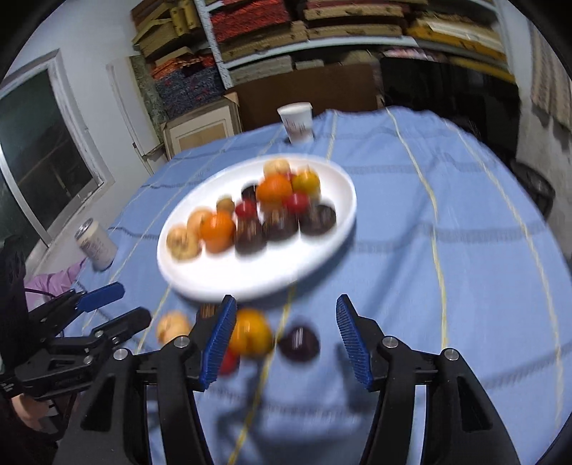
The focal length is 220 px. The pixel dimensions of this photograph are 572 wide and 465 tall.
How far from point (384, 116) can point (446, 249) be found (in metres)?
0.450

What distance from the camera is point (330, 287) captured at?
0.199 m

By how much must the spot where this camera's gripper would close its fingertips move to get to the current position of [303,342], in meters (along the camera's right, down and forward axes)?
(0.010, 0.035, 0.018)

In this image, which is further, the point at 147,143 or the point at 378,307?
the point at 147,143

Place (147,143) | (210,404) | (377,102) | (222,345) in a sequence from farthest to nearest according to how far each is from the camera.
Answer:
(147,143)
(377,102)
(210,404)
(222,345)

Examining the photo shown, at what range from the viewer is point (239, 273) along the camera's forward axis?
22.6 centimetres

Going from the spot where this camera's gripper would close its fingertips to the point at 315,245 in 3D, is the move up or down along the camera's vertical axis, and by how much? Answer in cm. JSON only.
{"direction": "up", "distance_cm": 3.4}

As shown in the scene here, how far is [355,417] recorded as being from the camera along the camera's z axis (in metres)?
0.113

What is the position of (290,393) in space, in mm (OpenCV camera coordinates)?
(2, 114, 140)

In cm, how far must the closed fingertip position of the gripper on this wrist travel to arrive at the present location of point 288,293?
7.6

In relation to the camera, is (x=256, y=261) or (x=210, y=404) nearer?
(x=210, y=404)

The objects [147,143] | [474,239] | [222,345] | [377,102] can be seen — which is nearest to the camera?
[222,345]

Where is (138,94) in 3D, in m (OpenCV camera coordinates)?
(-1.071, -1.078, 1.034)

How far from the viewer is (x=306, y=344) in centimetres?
14.7

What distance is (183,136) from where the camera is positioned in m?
1.286

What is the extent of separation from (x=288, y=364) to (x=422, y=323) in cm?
11.5

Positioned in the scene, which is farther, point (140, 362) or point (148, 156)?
point (148, 156)

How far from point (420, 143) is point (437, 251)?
0.290 metres

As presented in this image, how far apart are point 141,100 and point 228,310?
5.834 feet

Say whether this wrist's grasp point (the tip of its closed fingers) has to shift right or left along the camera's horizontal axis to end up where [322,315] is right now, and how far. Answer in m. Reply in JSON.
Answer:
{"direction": "right", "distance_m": 0.029}

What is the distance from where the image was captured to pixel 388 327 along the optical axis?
15.4cm

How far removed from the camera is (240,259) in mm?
240

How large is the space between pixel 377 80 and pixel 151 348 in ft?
4.585

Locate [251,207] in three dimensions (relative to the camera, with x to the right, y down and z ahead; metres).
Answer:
(-0.045, -0.044, 0.266)

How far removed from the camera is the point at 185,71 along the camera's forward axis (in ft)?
3.605

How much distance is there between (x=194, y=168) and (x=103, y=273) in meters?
0.343

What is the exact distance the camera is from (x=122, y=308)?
0.782 feet
